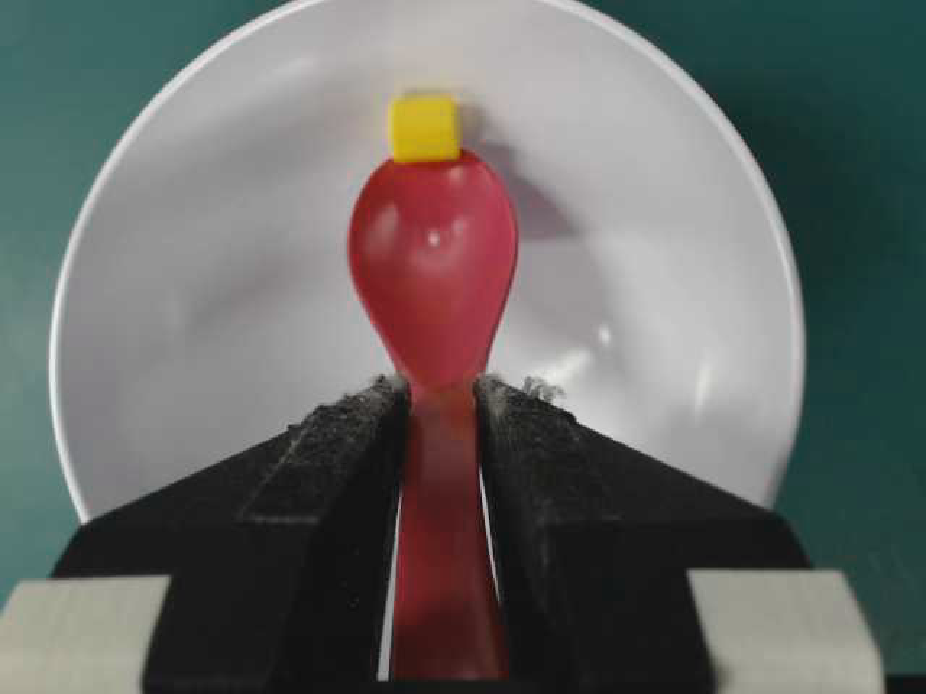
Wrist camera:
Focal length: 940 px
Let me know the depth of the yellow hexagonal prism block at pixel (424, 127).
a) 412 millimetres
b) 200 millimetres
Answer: b)
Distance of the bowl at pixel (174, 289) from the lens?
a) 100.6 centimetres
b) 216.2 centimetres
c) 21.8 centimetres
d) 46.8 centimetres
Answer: c)
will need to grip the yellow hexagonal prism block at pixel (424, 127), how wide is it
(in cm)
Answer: 1.5 centimetres
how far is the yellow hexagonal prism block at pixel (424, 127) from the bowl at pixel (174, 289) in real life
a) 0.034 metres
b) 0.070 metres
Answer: b)
